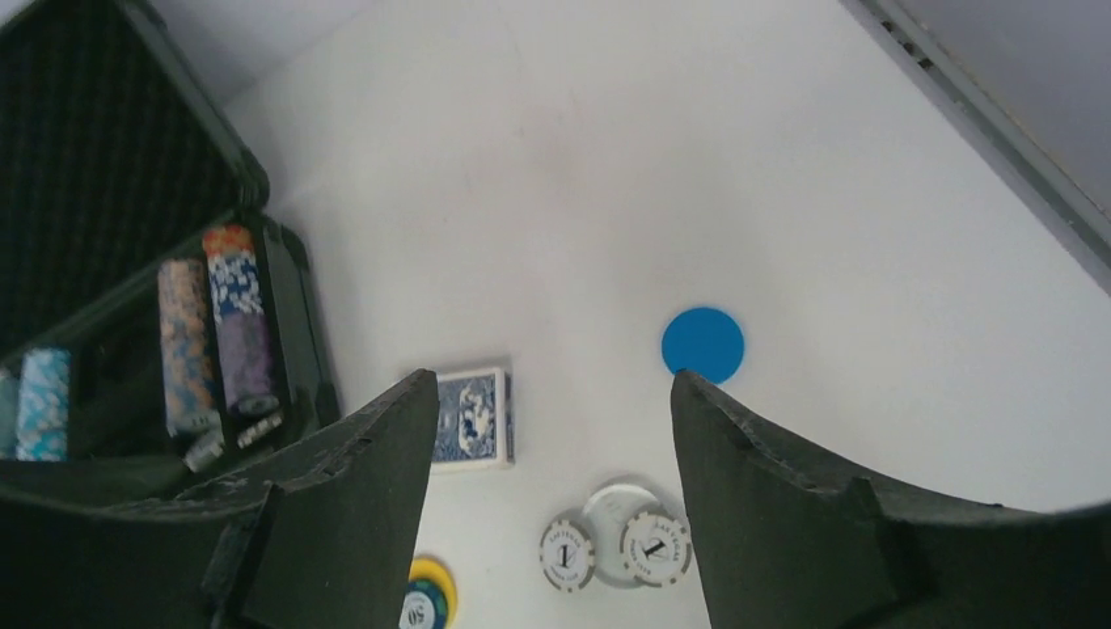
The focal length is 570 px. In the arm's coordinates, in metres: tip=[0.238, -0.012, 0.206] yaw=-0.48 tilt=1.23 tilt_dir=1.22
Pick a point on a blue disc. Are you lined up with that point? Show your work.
Blue disc: pixel (704, 340)
Going straight down, the gripper lands at: (674, 445)
Offset right in the picture ≈ 0.022 m
Offset up in the picture ≈ 0.063 m
Picture right, in the arm's axes = (cos(yaw), sin(yaw)) = (cos(-0.48), sin(-0.48)) = (0.887, -0.462)
Picture up, in the arm's axes = (-sin(yaw), cos(yaw)) = (0.462, 0.887)
Move = offset right × picture right + offset up × picture up = 0.022 × (0.887, -0.462) + 0.063 × (0.462, 0.887) = (0.049, 0.046) m
Target = tip + move = (0.238, -0.012) + (0.049, 0.046) = (0.287, 0.034) m
Distance to move = √(0.049² + 0.046²) = 0.067 m
Lined up (within 0.02 m)? 0.067 ≥ 0.02, so no
